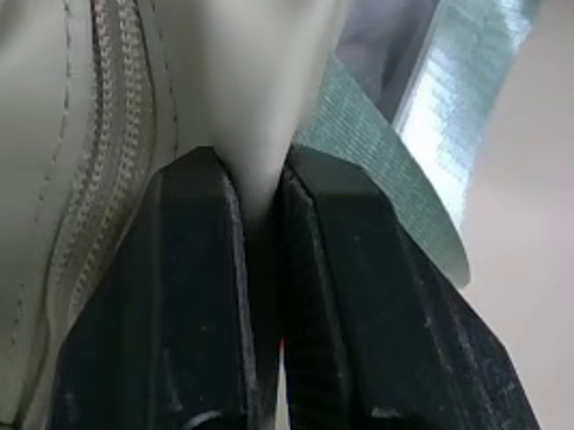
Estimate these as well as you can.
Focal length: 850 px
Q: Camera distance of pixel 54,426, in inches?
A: approximately 2.4 in
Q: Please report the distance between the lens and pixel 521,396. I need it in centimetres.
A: approximately 6.9 cm
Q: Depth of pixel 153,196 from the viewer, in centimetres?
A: approximately 7.8 cm
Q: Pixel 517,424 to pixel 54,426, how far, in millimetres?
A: approximately 34 mm
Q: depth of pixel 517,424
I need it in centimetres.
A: approximately 6.7 cm
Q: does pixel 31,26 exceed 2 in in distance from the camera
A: yes
